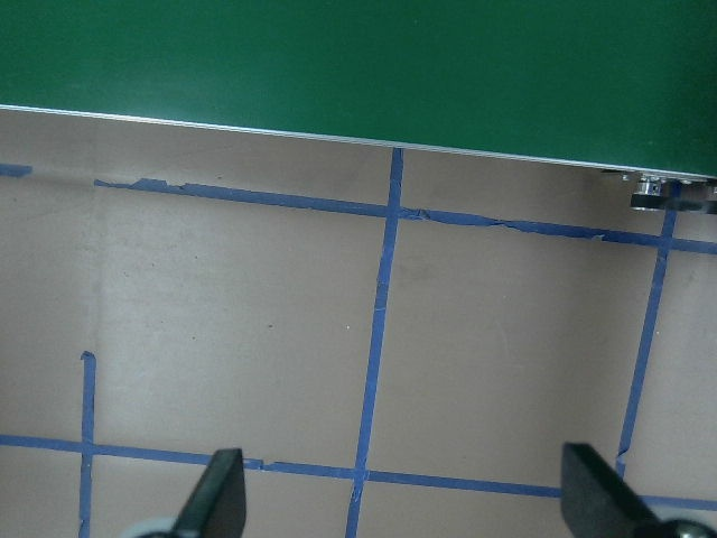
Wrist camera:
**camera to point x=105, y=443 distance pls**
The depth is 468 millimetres.

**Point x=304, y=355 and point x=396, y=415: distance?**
My estimate is 99 millimetres.

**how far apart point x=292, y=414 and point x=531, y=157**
I get 294 millimetres.

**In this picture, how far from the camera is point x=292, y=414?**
Roughly 467 millimetres.

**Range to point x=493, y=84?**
I'd say 359 millimetres.

